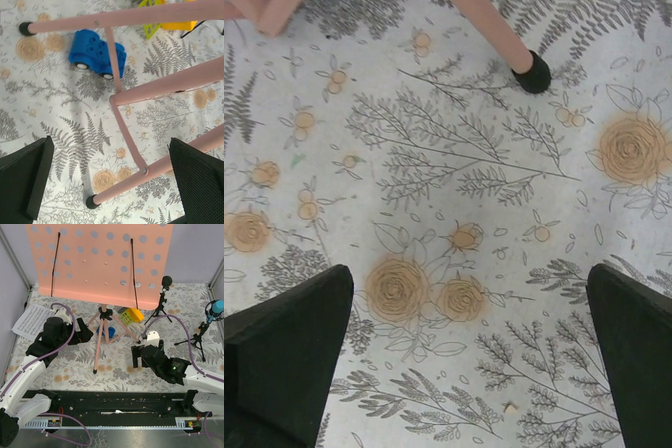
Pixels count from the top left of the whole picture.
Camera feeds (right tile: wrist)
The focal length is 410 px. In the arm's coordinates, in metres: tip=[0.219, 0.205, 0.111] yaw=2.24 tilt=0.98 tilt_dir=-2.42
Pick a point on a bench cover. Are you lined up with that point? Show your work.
Bench cover: at (491, 180)
Where the gripper would land if lowered straight down: (484, 270)
Gap right in the picture: about 0.005 m
Gap up in the picture: about 0.056 m
Picture right, in the arm's axes = (cos(yaw), sin(yaw)) = (cos(2.24), sin(2.24)) = (-0.620, 0.784)
Picture up, in the arm's axes = (-sin(yaw), cos(yaw)) = (-0.784, -0.620)
Move = gap right * picture right + gap up * picture up = 0.005 * (-0.620, 0.784) + 0.056 * (-0.784, -0.620) = (-0.047, -0.031) m
New position = tip + move = (0.219, 0.205) + (-0.047, -0.031) = (0.172, 0.174) m
Length of the move = sqrt((-0.047)^2 + (-0.031)^2) = 0.056 m
Lined up (within 0.02 m)? 0.056 >= 0.02, so no
